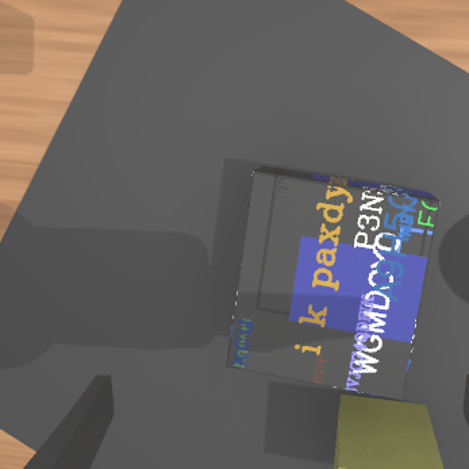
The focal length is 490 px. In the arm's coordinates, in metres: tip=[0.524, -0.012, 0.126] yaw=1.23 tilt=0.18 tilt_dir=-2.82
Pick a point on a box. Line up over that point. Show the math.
Box: at (331, 280)
Spot straight below the gripper: (304, 324)
Gap right in the image ≈ 0.010 m
Gap up in the image ≈ 0.016 m
Image right, in the arm's axes = (cos(yaw), sin(yaw)) = (cos(1.23), sin(1.23)) = (0.334, 0.942)
Image up, in the arm's axes = (-sin(yaw), cos(yaw)) = (-0.942, 0.334)
Move = gap right · image right + gap up · image up = 0.010 · (0.334, 0.942) + 0.016 · (-0.942, 0.334) = (-0.012, 0.015) m
Goal = tip + move = (0.524, -0.012) + (-0.012, 0.015) = (0.512, 0.003) m
Length of the move = √((-0.012)² + 0.015²) = 0.019 m
Lined up before the move (within 0.02 m)? 0.019 < 0.02, so yes
